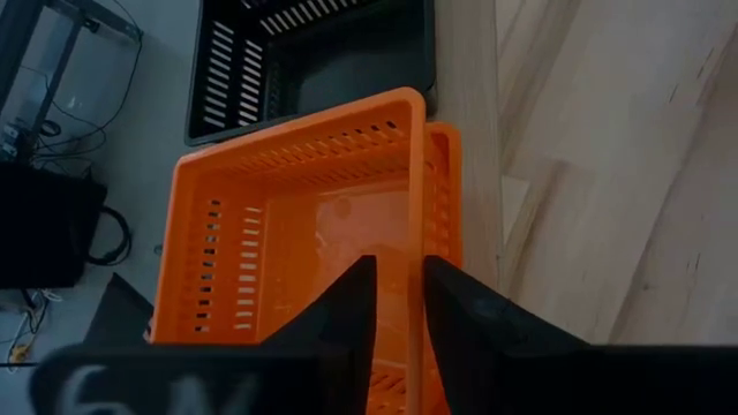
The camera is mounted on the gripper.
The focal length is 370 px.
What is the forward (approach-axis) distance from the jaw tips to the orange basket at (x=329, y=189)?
3.8 inches.
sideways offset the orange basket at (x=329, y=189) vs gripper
Left 1.3 inches.
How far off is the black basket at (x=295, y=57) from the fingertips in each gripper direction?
Left 2.6 inches, then up 2.7 inches, then forward 7.8 inches.
